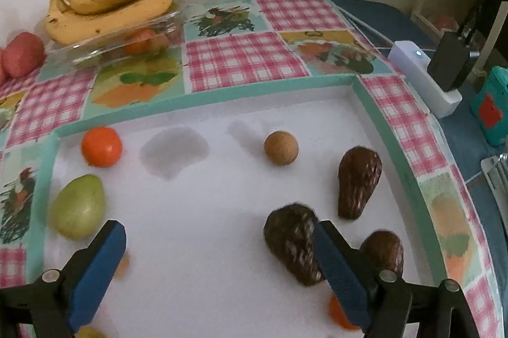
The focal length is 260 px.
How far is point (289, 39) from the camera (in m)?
0.299
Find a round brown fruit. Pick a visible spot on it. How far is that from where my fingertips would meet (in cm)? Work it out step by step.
Where the fingertips would meet: pixel (219, 224), depth ≈ 12.9 cm
Round brown fruit: pixel (281, 148), depth ≈ 18.4 cm
Forward = object depth - fingertip depth = 18.4 - 12.9 = 5.5 cm
Right of the fingertips ≈ 4.6 cm
Down from the fingertips ≈ -4.0 cm
Straight-line distance = √(forward² + right² + down²) = √(5.5² + 4.6² + (-4.0)²) = 8.2 cm
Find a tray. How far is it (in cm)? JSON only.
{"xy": [208, 319], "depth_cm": 14.2}
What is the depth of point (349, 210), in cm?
15.8
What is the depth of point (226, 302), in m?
0.147
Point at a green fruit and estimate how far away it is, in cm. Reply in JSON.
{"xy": [78, 206], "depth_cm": 15.6}
